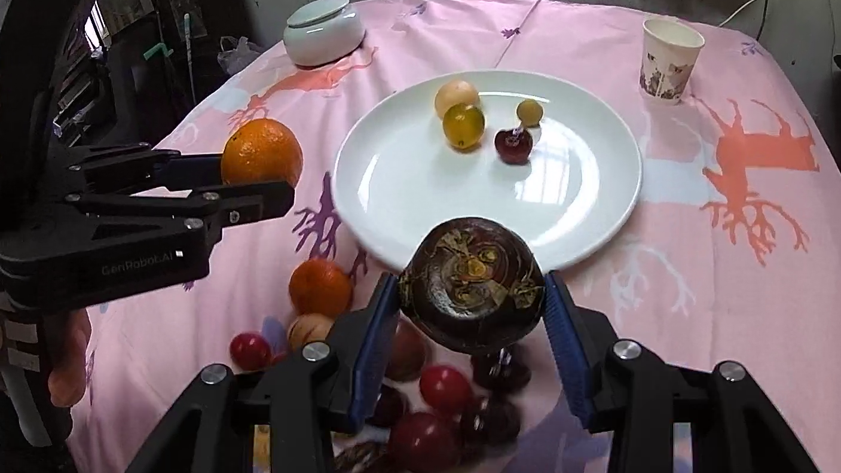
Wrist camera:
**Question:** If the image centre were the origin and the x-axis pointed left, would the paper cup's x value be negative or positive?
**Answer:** negative

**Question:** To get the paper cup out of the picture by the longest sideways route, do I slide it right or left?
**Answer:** left

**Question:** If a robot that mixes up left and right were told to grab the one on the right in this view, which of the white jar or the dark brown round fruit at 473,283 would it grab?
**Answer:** the white jar

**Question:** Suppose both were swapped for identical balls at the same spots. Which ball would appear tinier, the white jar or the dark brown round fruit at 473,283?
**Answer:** the white jar

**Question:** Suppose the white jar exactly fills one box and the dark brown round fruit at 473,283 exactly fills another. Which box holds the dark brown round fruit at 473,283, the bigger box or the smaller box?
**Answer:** the smaller box

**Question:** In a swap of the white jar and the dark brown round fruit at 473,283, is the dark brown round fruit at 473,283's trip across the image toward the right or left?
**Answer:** left

